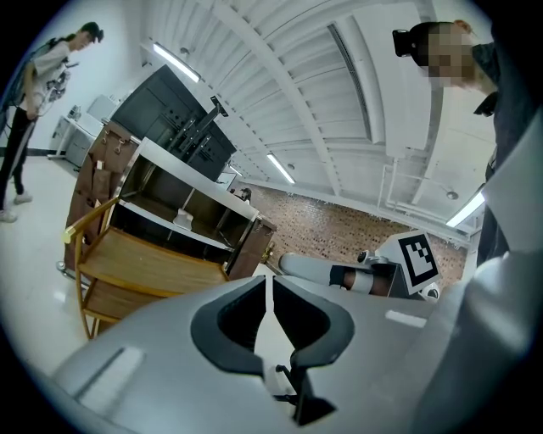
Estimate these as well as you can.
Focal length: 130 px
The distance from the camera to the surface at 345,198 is three hundred thirty-seven centimetres.
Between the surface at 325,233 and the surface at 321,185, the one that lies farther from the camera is the surface at 321,185.
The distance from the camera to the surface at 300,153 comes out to three hundred four centimetres.
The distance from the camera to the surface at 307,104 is one hundred sixty-eight centimetres.
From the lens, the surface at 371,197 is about two hundred ninety centimetres away.
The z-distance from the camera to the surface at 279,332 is one hundred thirty-eight centimetres.
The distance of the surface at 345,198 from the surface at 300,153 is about one hundred eighty-one centimetres.
